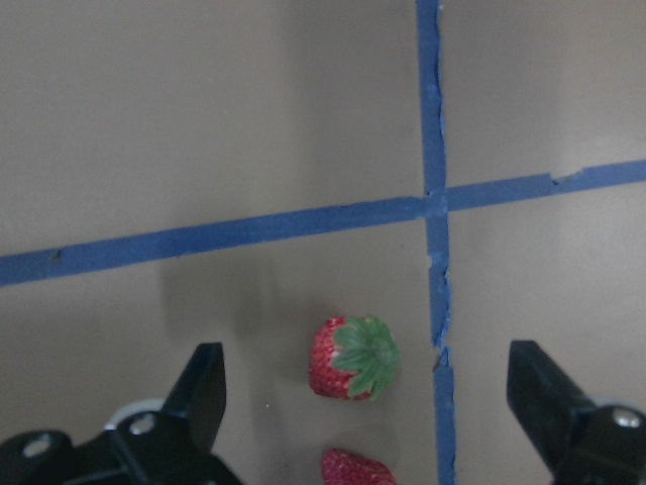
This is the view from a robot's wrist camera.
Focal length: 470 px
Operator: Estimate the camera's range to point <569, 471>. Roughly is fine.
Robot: about 8 centimetres
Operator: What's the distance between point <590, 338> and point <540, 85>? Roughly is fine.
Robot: about 12 centimetres
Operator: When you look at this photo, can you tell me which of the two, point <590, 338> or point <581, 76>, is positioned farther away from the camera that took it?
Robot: point <590, 338>
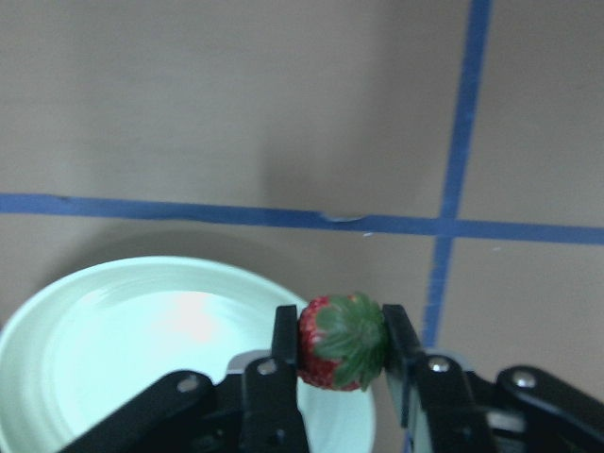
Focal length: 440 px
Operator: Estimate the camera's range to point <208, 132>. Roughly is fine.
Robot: about 21 centimetres
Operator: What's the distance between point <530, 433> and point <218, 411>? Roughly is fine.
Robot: about 7 centimetres
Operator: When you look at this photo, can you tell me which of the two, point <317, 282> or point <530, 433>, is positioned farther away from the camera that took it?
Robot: point <317, 282>
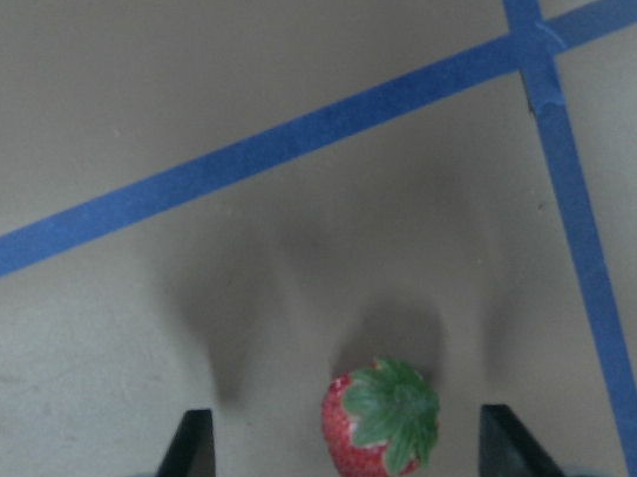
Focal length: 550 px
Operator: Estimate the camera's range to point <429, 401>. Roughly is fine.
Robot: about 14 centimetres
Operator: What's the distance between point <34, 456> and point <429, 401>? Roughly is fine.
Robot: about 12 centimetres
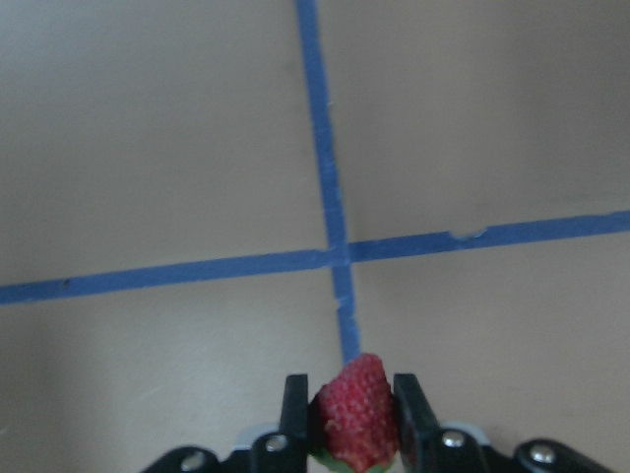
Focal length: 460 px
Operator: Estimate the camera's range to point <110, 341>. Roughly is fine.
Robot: about 23 centimetres
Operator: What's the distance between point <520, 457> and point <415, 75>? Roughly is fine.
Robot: about 17 centimetres
